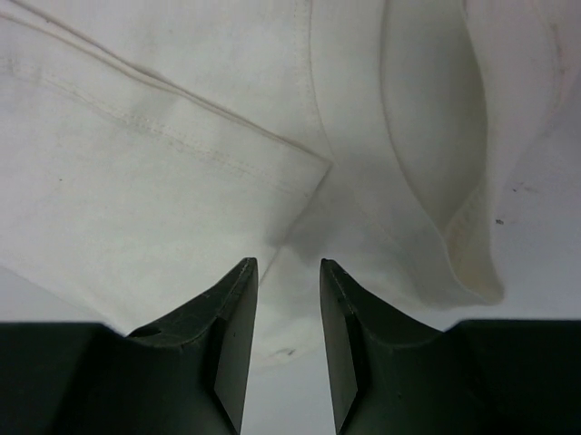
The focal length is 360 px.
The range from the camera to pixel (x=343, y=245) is 0.162 meters.
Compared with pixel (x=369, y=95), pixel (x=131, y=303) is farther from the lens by 0.078 meters.
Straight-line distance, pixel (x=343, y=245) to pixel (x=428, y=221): 0.038 meters.
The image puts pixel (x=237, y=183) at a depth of 0.147 meters.
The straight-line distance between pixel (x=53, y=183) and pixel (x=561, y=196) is 0.211 meters.
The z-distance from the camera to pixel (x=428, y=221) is 0.149 meters.
